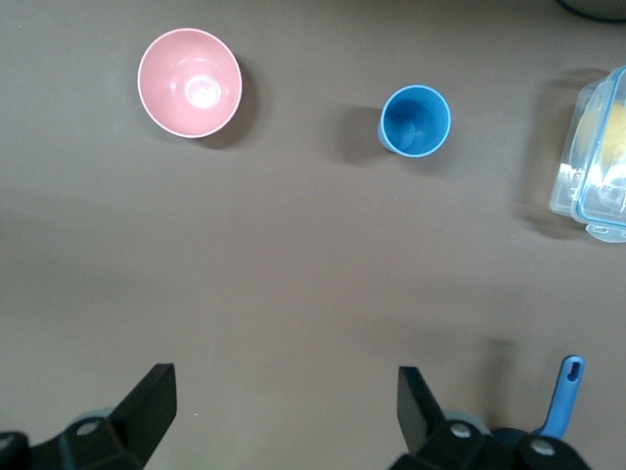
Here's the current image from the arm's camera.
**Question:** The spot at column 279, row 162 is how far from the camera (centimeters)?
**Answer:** Roughly 55.5 cm.

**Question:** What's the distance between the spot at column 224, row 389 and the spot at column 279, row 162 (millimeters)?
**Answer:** Close to 372 mm.

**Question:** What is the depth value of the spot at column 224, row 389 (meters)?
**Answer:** About 0.610 m.

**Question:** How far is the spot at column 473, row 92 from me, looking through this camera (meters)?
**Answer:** 0.541 m from the camera.

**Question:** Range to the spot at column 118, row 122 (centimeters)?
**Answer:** About 54.6 cm.

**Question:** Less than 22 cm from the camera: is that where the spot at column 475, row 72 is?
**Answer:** no

